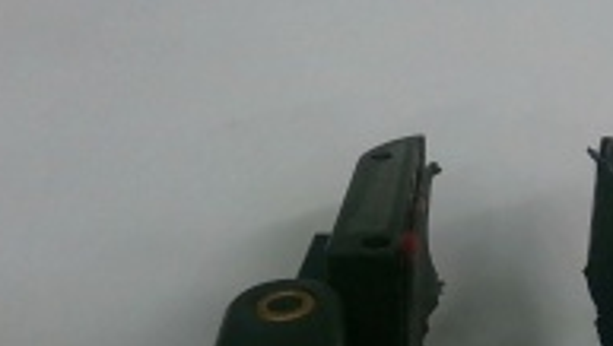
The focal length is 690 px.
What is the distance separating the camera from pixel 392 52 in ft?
0.496

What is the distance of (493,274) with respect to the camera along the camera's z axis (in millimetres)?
119

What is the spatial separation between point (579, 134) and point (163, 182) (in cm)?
8.2

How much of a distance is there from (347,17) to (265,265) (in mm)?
63

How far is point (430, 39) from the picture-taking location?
0.153 meters

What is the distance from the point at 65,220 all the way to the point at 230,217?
0.029 meters

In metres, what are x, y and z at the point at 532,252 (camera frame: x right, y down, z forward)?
(0.041, 0.015, 0.121)

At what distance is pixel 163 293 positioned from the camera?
0.411 feet

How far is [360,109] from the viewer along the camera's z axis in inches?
5.64

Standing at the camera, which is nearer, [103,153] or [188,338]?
[188,338]

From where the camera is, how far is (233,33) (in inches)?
6.27

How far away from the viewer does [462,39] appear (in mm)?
152

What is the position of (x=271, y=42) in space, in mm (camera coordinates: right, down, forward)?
(-7, -29, 156)

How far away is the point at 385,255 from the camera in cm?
7.5

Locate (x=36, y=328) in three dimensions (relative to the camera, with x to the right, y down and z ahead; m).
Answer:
(-0.043, 0.026, 0.125)

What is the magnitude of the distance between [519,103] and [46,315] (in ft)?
0.315

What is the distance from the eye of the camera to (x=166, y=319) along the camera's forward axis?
0.402ft

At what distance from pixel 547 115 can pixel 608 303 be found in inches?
2.38

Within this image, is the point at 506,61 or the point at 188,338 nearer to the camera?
the point at 188,338
